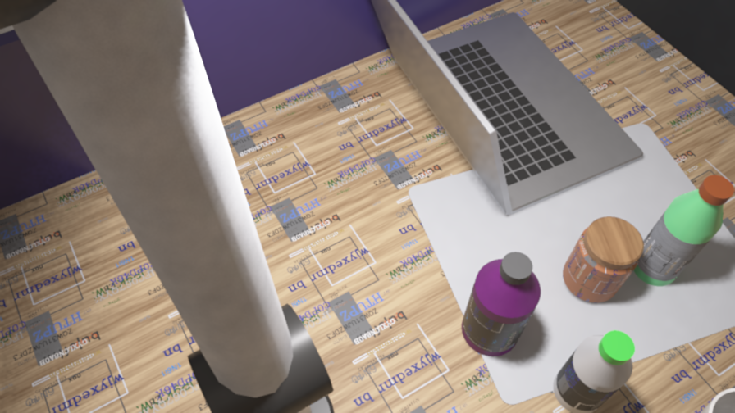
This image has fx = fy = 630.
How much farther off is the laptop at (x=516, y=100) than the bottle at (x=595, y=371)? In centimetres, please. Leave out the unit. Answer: 32.3
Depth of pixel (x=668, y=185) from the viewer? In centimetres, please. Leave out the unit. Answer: 86.5
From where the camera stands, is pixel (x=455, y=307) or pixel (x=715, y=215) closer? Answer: pixel (x=715, y=215)
